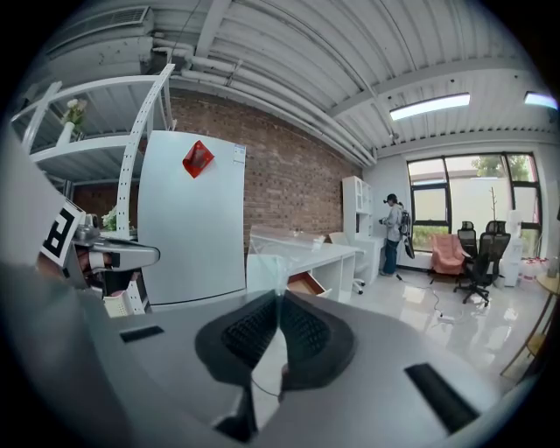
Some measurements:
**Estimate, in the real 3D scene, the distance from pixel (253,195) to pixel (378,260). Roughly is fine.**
about 2.4 meters

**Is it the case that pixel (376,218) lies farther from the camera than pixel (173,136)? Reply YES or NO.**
YES

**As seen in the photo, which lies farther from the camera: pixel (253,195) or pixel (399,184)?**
pixel (399,184)

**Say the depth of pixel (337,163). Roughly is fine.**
about 2.4 meters

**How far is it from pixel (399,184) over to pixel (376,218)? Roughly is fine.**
about 1.0 meters

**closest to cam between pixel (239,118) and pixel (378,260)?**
pixel (239,118)

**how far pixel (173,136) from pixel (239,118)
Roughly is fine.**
about 1.1 meters

